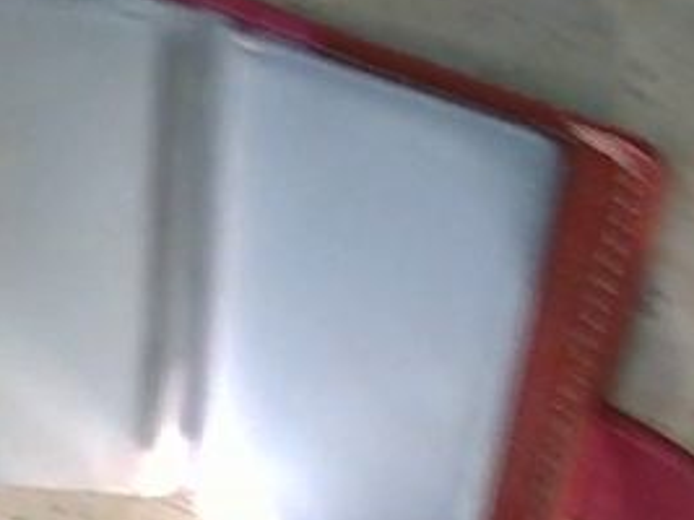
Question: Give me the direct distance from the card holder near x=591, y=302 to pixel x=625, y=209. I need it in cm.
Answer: 1.4 centimeters

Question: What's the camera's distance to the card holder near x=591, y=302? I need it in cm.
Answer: 13.9 centimeters

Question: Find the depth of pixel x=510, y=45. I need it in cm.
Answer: 14.1 centimeters

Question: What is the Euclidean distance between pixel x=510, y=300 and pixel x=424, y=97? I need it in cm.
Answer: 3.1 centimeters

